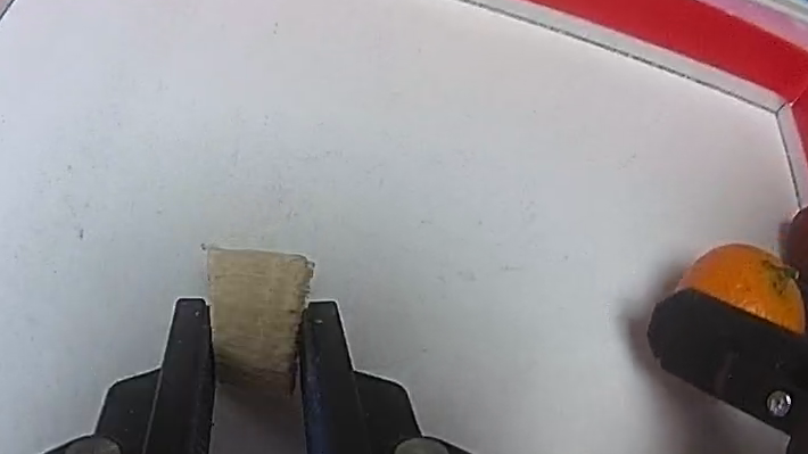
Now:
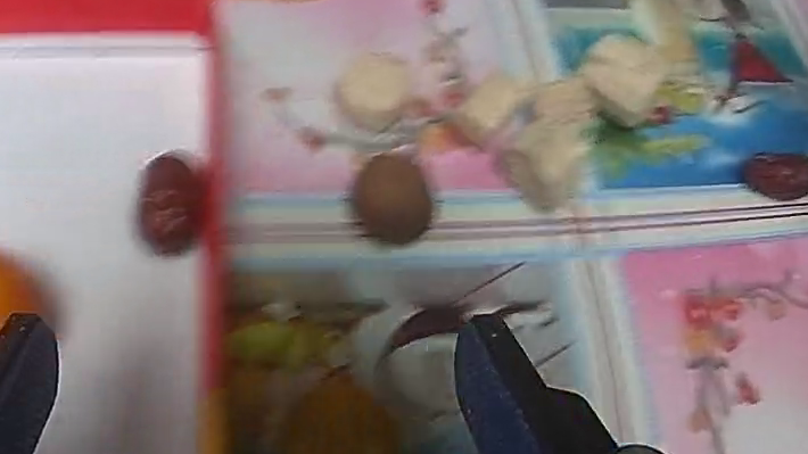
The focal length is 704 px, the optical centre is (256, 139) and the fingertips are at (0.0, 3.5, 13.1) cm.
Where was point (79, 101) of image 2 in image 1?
[705, 129]
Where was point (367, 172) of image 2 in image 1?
out of view
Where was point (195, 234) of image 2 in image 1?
out of view
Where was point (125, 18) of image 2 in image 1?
[740, 61]
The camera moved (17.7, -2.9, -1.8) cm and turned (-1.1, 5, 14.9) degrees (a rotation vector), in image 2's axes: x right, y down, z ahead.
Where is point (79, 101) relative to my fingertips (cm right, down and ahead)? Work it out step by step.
In image 1: (705, 129)
Lens distortion: too large to triangulate
Depth ~ 21.9 cm
Right of the camera ~ -5.7 cm
Down from the camera ~ -1.2 cm
From the fingertips = (right, down, depth) - fingertips = (-5.7, -1.2, 21.9) - (0.0, 3.5, 13.1) = (-5.7, -4.7, 8.8) cm
Between the fingers? no
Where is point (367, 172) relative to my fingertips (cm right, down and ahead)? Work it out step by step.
In image 1: out of view, so can't triangulate
Depth ~ 18.7 cm
Right of the camera = (x - centre x) * depth / focal length = (367 - 256) * 18.7 / 704 = 2.9 cm
Down from the camera = (y - centre y) * depth / focal length = (172 - 139) * 18.7 / 704 = 0.9 cm
From the fingertips = (right, down, depth) - fingertips = (2.9, 0.9, 18.7) - (0.0, 3.5, 13.1) = (2.9, -2.6, 5.6) cm
Between the fingers? no
